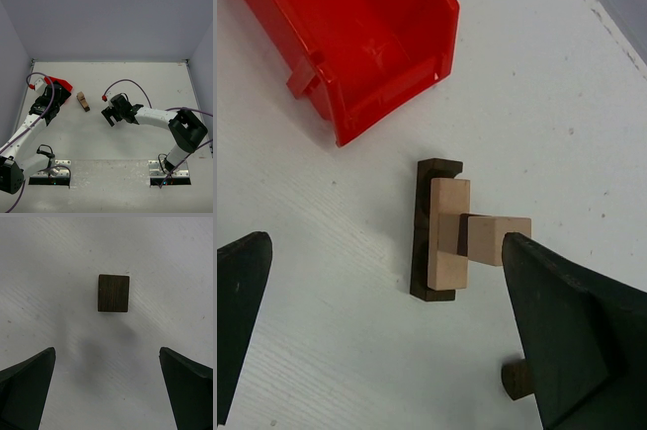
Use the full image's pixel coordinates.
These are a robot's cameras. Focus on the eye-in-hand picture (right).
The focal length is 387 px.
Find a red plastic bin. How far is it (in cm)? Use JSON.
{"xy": [349, 34], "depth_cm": 32.7}
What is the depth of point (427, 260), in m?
0.327
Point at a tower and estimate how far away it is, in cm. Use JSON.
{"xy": [447, 232], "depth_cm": 29.8}
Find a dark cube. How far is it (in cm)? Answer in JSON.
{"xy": [514, 379], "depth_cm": 38.5}
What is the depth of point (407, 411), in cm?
34.6
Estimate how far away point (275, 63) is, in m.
0.299
